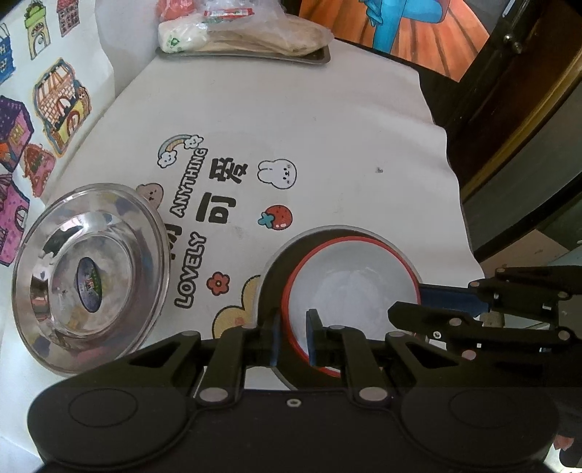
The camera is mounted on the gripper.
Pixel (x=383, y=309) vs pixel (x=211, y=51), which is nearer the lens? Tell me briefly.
Looks like pixel (x=383, y=309).
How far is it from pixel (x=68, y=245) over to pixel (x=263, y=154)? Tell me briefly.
Around 22.0 cm.
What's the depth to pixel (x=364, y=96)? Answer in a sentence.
It's roughly 36.6 cm from the lens.
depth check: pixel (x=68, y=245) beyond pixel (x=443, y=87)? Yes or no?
no
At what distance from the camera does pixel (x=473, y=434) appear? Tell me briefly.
Roughly 3.8 cm from the viewpoint.
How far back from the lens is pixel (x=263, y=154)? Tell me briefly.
Roughly 27.9 cm.
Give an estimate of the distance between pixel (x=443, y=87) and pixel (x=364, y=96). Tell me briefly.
~68.5 cm
